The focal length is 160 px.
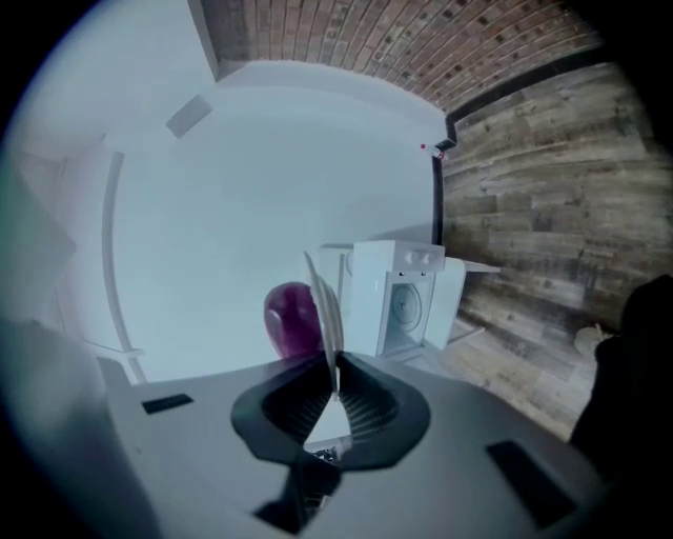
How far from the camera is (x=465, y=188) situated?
2.507ft

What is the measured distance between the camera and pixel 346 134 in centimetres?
70.4

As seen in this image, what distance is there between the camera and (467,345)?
0.749 m

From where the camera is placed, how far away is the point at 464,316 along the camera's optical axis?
0.798m

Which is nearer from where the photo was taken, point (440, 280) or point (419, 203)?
point (440, 280)

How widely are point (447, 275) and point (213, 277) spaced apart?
39.49 inches

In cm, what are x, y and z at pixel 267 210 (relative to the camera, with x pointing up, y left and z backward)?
(27.2, 32.4, -66.9)

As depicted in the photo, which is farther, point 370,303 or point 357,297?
point 357,297

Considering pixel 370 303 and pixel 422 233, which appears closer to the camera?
pixel 370 303

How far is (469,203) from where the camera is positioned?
752 millimetres

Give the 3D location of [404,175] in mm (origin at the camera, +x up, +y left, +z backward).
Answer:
(561, -393, -827)

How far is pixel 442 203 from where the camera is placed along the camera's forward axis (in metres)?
0.935

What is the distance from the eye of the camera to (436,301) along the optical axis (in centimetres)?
56.8

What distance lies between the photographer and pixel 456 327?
0.742 metres

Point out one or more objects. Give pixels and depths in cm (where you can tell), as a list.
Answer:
- plate (322, 300)
- eggplant (291, 319): 10.5 cm

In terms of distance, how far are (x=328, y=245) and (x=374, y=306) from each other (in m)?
0.373

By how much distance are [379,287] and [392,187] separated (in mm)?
623

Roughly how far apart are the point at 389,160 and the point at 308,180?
492 mm
